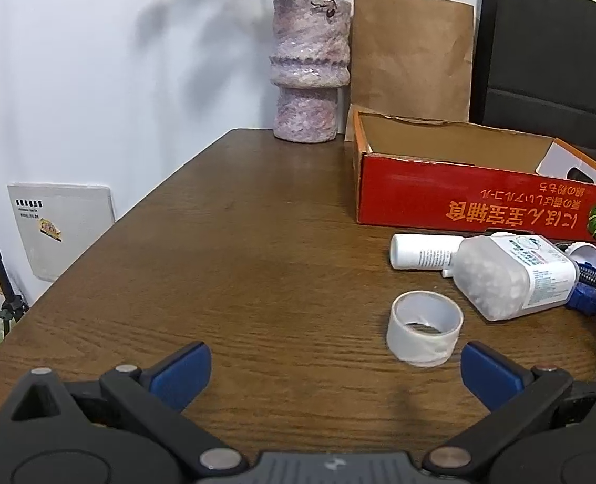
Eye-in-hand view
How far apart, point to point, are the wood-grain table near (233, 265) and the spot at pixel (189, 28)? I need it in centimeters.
58.8 centimeters
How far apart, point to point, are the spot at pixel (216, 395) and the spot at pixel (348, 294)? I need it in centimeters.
12.5 centimeters
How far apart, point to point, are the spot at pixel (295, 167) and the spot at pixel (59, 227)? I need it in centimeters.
80.3 centimeters
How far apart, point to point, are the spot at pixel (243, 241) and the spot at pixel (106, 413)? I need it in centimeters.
26.6 centimeters
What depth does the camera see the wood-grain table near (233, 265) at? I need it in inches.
12.4 inches
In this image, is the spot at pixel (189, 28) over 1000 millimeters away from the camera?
no
